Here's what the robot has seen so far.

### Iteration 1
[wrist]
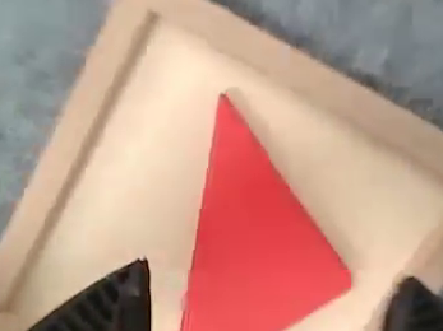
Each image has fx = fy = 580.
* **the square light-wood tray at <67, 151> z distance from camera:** 18 centimeters

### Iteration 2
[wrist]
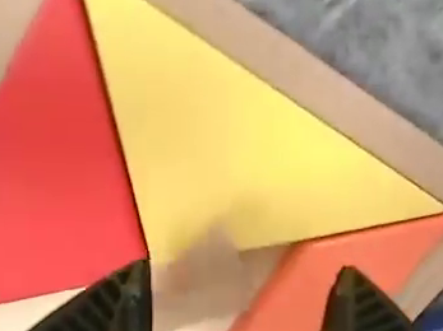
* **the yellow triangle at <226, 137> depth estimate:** 13 centimeters

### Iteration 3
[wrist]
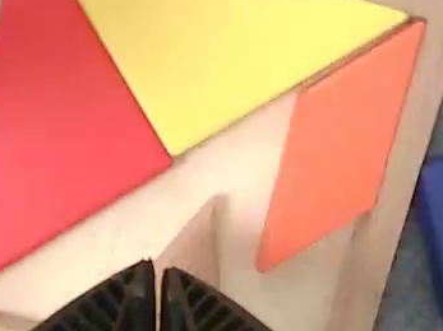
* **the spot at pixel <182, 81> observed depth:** 14 centimeters
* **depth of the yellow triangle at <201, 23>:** 14 centimeters
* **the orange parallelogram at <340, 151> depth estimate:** 15 centimeters
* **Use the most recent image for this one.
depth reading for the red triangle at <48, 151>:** 14 centimeters
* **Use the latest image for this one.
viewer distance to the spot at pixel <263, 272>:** 16 centimeters
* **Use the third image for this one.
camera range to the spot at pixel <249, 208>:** 15 centimeters
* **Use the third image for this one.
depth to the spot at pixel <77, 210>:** 14 centimeters
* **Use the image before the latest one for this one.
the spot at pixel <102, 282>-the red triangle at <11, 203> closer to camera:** The spot at pixel <102, 282>
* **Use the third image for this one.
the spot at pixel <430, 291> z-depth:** 17 centimeters
